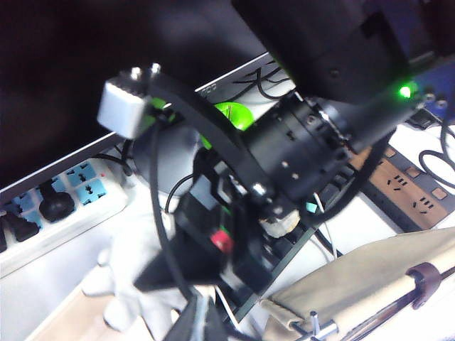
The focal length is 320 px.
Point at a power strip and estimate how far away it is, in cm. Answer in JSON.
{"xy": [400, 188], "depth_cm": 43.0}
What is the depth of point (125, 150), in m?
0.509
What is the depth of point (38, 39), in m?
0.243
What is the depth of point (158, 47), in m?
0.317
